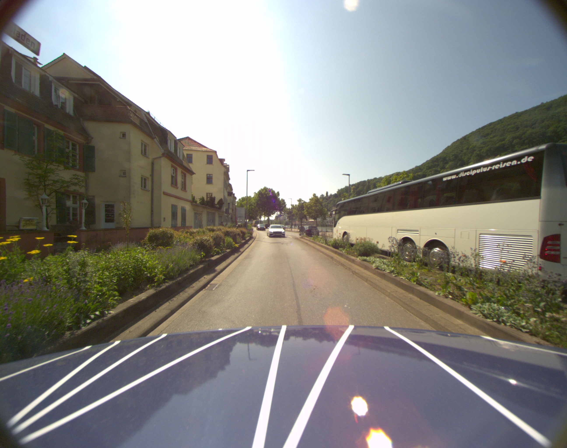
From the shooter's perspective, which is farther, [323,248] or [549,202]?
[323,248]

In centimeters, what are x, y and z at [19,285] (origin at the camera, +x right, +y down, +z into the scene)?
(-310, 69, 233)

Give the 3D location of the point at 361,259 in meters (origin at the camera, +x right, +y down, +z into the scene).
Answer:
(2.93, 1.27, 7.60)

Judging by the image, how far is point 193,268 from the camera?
5570 mm

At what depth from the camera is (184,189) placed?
20.8m

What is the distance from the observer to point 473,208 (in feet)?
18.7

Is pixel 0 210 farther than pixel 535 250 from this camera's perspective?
Yes

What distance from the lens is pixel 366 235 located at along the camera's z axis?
444 inches

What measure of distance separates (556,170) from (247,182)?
19732mm

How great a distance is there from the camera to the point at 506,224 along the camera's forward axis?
15.7 feet

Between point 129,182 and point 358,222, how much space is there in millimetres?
15062

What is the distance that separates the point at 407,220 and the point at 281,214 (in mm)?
64849

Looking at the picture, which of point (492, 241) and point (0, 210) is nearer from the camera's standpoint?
point (492, 241)

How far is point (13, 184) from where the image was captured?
362 inches

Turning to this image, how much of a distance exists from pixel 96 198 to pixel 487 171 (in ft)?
63.0

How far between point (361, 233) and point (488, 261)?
6701 mm

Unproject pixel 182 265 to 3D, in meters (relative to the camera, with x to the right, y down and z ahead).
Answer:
(-2.51, 0.97, 4.89)

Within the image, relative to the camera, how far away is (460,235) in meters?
5.92

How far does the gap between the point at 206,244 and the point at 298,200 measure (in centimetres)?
4899

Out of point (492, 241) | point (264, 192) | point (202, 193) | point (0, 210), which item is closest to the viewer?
point (492, 241)

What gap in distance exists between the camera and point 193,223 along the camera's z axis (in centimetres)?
2321

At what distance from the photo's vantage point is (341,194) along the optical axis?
99.0 feet

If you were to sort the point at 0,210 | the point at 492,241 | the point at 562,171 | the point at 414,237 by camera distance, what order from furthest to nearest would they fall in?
the point at 0,210 → the point at 414,237 → the point at 492,241 → the point at 562,171
